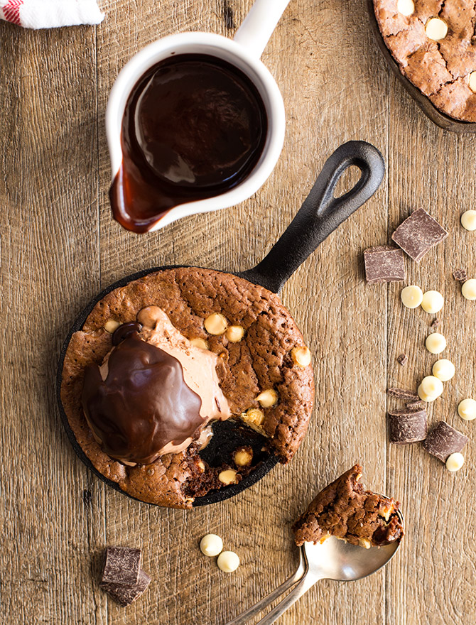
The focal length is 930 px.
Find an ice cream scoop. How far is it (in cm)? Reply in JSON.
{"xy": [151, 392], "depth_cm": 41.4}
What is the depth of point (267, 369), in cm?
44.7
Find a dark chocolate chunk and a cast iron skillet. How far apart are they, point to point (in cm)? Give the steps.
Dark chocolate chunk: at (418, 234), depth ≈ 48.7 cm
Cast iron skillet: at (270, 278), depth ≈ 45.6 cm
Offset across the image ≈ 8.3 cm
Depth offset = 48.7 - 45.6 = 3.1 cm
Total distance = √(offset across the image² + depth offset²) = √(8.3² + 3.1²) = 8.9 cm
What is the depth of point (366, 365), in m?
0.491
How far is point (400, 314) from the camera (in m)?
0.495
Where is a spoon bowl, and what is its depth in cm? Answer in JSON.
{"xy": [346, 559], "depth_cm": 47.9}
